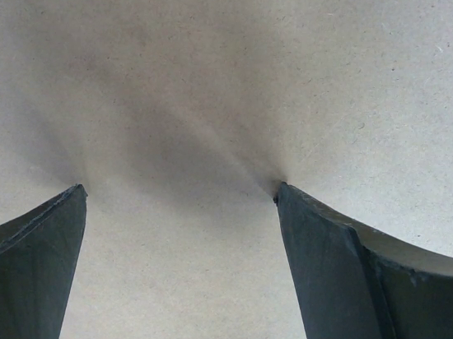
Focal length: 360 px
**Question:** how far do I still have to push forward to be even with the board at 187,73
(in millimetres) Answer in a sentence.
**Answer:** Along the gripper's pointing direction, the board at 187,73 lies ahead of the fingertips by 18 mm.

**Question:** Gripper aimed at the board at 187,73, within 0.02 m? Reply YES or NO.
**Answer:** NO

